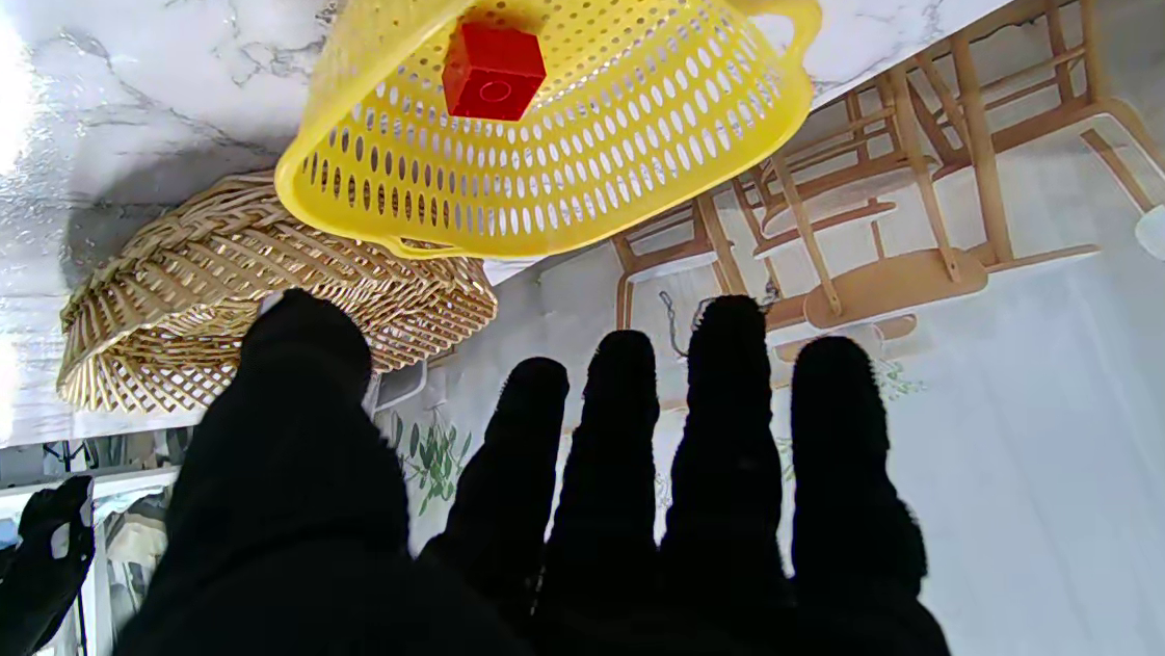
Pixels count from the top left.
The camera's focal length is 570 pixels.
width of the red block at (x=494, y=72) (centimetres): 4.0
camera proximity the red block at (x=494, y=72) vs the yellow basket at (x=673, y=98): red block
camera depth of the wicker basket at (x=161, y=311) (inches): 9.9
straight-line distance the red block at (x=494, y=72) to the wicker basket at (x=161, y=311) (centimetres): 18.2
